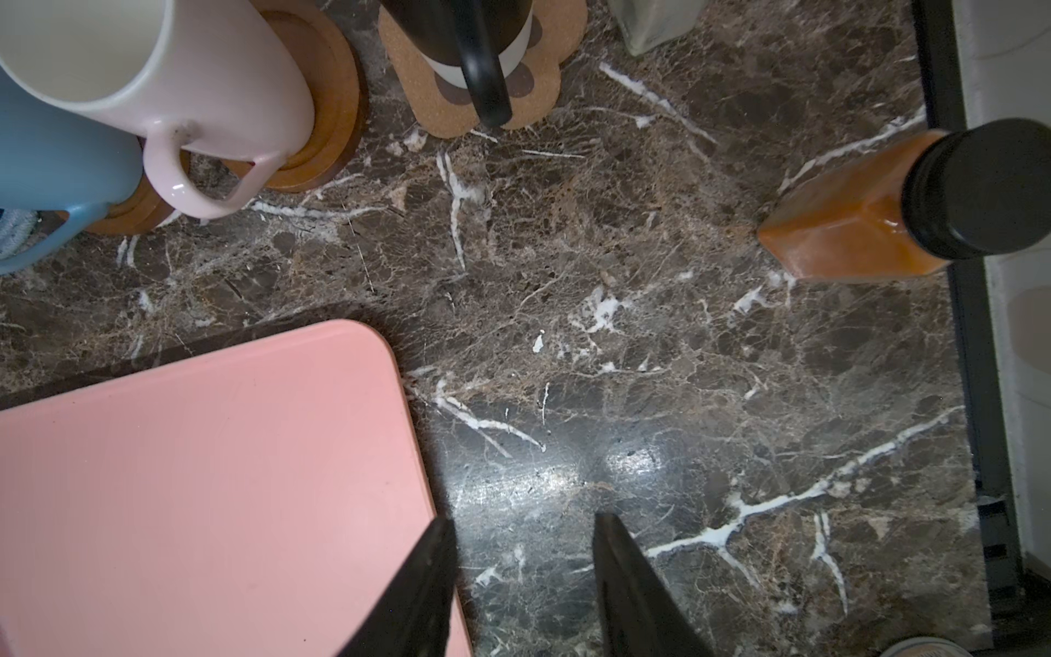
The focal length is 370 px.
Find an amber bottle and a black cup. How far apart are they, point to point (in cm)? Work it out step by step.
Amber bottle: pixel (939, 199), depth ≈ 12.5 cm
Black cup: pixel (461, 33), depth ≈ 14.1 cm
Difference in the image plane ≈ 17.8 cm
Depth difference = 14.1 - 12.5 = 1.6 cm
Total distance = √(difference in the image plane² + depth difference²) = √(17.8² + 1.6²) = 17.9 cm
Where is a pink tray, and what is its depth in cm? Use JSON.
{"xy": [217, 507], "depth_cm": 27.0}
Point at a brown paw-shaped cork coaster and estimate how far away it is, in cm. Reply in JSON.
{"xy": [439, 103], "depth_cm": 23.0}
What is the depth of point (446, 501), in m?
0.260
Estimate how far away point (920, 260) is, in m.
0.144
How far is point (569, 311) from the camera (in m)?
0.242
